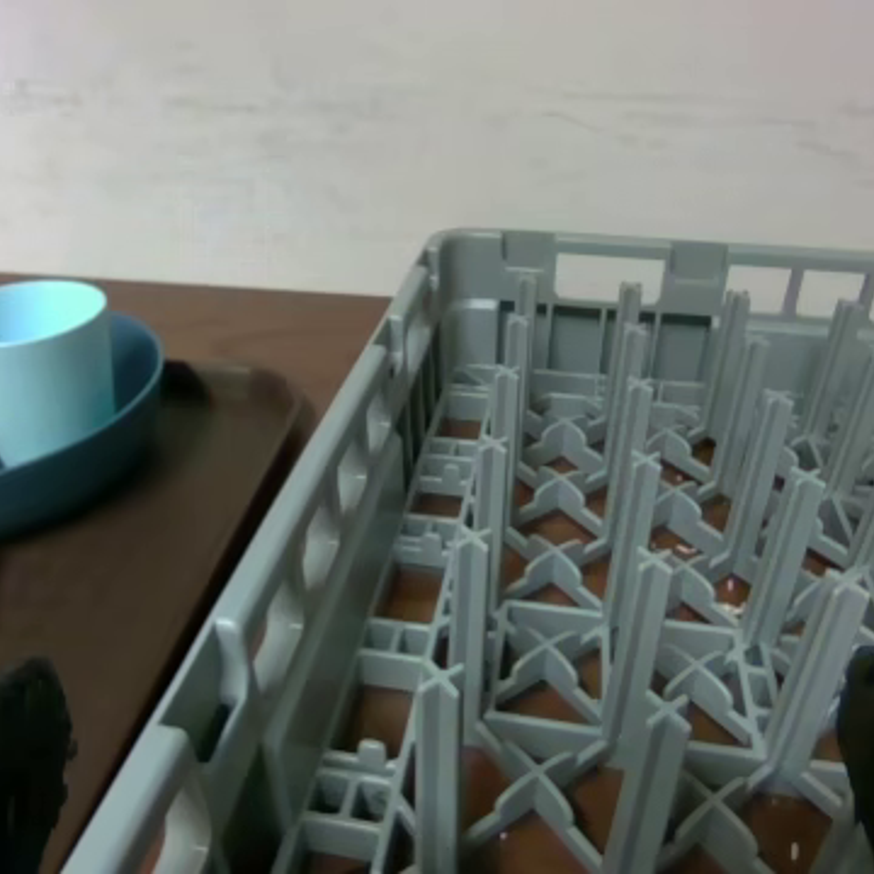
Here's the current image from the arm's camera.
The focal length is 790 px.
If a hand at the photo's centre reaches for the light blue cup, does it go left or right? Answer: left
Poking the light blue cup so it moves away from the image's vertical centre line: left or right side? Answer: right
